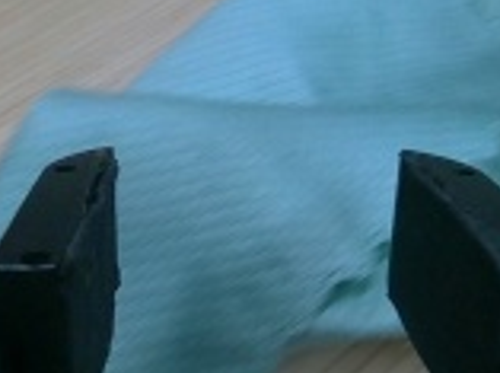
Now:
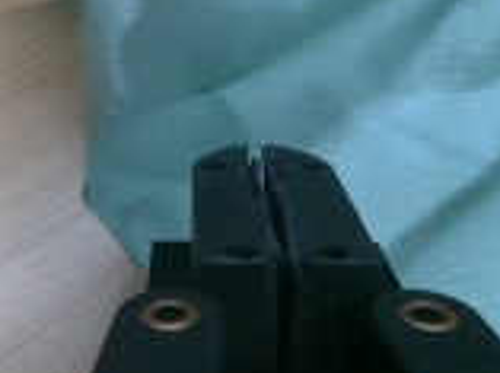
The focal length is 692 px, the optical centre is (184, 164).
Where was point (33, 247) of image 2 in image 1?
out of view
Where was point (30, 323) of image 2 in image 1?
out of view
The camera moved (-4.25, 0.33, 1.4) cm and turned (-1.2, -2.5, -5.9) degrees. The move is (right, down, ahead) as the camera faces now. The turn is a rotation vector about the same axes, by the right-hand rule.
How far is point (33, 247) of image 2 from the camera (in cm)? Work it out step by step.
In image 1: out of view, so can't triangulate
Depth ≈ 14.2 cm
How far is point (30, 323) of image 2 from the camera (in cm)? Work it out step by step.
In image 1: out of view, so can't triangulate
Depth ≈ 13.4 cm
